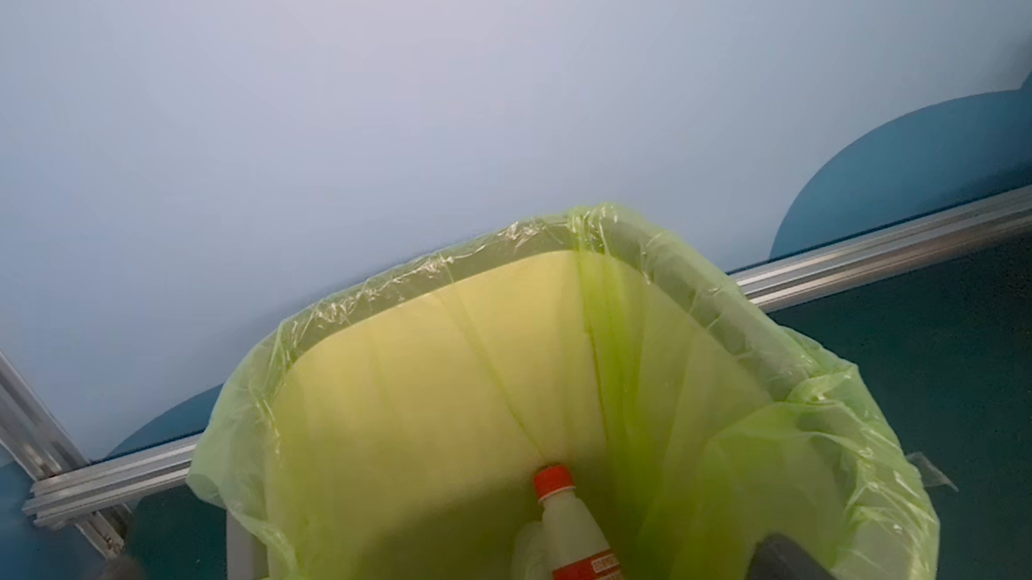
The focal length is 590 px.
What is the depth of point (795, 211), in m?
0.599
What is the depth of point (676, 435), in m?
0.339
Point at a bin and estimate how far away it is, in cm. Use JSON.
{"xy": [563, 342], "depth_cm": 40.0}
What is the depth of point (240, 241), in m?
0.515
